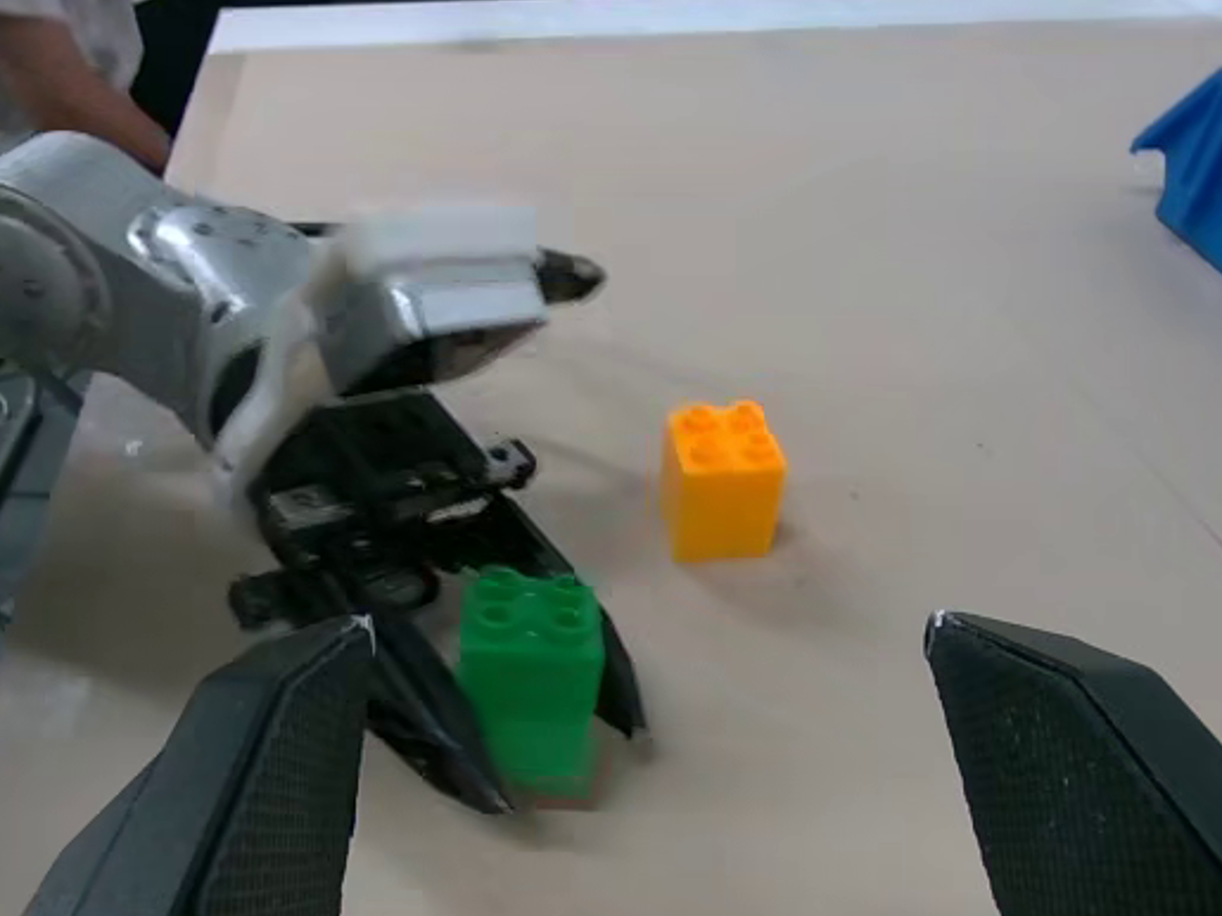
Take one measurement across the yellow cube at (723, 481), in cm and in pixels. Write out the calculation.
Actual size ≈ 4.6 cm
Edges: (723, 406), (723, 558)
Size in the image = 558 − 406 = 152 px
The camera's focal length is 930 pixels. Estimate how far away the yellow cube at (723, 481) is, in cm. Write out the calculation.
Depth = focal length × actual size ÷ size in the image = 930 × 4.6 ÷ 152 = 28.1 cm
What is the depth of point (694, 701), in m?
0.244
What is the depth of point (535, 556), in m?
0.245
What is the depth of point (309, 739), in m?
0.080
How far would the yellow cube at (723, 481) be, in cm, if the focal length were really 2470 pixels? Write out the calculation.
Depth = focal length × actual size ÷ size in the image = 2470 × 4.6 ÷ 152 = 74.8 cm
